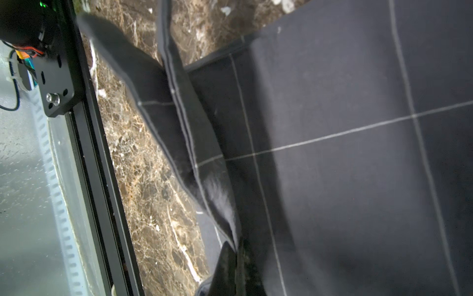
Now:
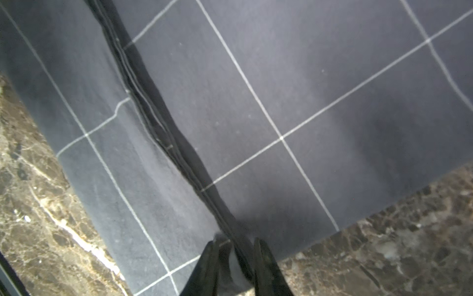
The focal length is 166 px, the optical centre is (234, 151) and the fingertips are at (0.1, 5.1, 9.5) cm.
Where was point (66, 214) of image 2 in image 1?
[188, 243]
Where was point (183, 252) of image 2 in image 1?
out of view
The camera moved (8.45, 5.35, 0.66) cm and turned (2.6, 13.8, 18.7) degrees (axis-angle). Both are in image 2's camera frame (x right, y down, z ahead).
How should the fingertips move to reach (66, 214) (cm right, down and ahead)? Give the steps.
Same point in image 1: (188, 243)
Lens distortion: small
Corrected for the turn = (188, 243) rotated by (-2.6, -13.8, -18.7) degrees = (178, 279)
Disparity in x = 178 - 66 = 112 px
Pixels from centre = 178 - 234 = -56 px
Depth = (focal length * move right - pixels from centre * move ahead) / disparity = (166 * 8.45 - (-56) * 0.66) / 112 = (1402.7 - (-36.96)) / 112 = 1439.66 / 112 = 12.9 cm
Right of the camera ~ -13.1 cm
Down from the camera ~ 4.6 cm
From the fingertips = (right, down, depth) - fingertips = (-13.1, 4.6, 12.9) - (0.1, 5.1, 9.5) = (-13.2, -0.5, 3.4) cm
Between the fingers? no
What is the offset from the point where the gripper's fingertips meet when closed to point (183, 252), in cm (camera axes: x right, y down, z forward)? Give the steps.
Same point in image 1: out of view, so can't triangulate
Depth by eye ~ 10.6 cm
Right of the camera ~ -3.3 cm
Down from the camera ~ 6.1 cm
From the fingertips = (right, down, depth) - fingertips = (-3.3, 6.1, 10.6) - (0.1, 5.1, 9.5) = (-3.4, 1.0, 1.1) cm
Between the fingers? maybe
